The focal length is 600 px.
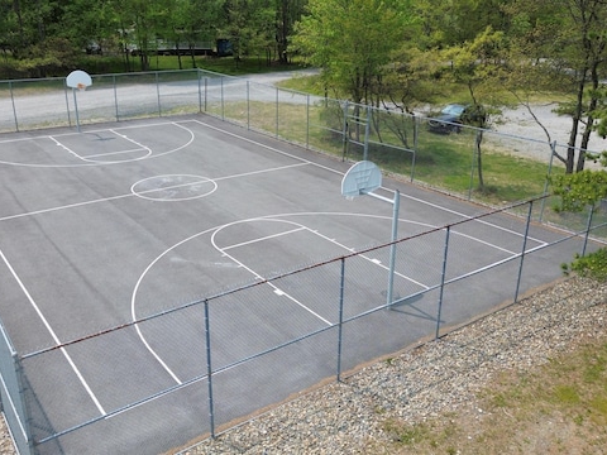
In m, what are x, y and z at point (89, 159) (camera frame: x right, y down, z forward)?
(-8.88, -2.81, 24.38)

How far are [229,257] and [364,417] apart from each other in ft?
22.3

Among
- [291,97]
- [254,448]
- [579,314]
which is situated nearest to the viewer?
[254,448]

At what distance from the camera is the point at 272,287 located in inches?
551

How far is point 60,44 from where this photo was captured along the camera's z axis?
43.4m

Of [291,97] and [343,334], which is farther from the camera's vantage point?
[291,97]

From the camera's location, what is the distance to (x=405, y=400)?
10506mm

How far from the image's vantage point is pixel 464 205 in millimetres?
20640

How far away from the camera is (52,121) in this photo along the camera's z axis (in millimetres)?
30497

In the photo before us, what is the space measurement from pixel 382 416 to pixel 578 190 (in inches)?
187

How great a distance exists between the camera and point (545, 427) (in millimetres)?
10105

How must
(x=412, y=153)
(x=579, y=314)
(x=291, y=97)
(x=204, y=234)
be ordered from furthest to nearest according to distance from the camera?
(x=291, y=97) → (x=412, y=153) → (x=204, y=234) → (x=579, y=314)

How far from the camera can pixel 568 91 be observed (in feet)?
64.6

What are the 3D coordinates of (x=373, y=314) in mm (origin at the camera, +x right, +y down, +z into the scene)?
(1534, 1903, 13286)

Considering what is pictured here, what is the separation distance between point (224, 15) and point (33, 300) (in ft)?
147

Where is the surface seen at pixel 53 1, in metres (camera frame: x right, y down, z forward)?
(-19.42, -17.57, 45.58)

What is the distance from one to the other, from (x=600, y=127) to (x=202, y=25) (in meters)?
45.8

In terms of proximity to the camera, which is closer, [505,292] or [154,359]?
[154,359]

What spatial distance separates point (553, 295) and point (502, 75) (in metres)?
9.23

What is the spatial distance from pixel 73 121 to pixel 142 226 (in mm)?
16177

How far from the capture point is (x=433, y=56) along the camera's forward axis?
24.7 m

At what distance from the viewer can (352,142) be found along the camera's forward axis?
83.3 feet

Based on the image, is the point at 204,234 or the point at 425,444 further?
the point at 204,234
